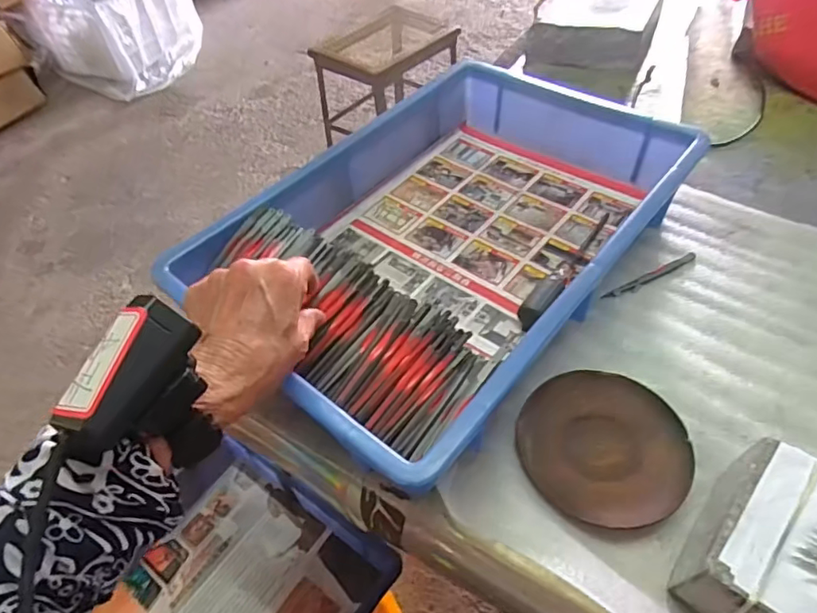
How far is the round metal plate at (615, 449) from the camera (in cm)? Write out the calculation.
Edge pixels: (515, 449), (693, 449)
Actual size parallel to the image plane ~ 12.7 cm
Size in pixels = 693 - 515 = 178 px
Focal length ~ 530 px
Distance from the camera = focal length * actual size / size in pixels = 530 * 12.7 / 178 = 37.8 cm
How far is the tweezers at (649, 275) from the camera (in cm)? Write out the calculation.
Edge pixels: (605, 298), (696, 255)
Actual size parallel to the image plane ~ 9.1 cm
Size in pixels = sqrt((696 - 605)**2 + (298 - 255)**2) = 101 px
Distance from the camera = focal length * actual size / size in pixels = 530 * 9.1 / 101 = 47.8 cm
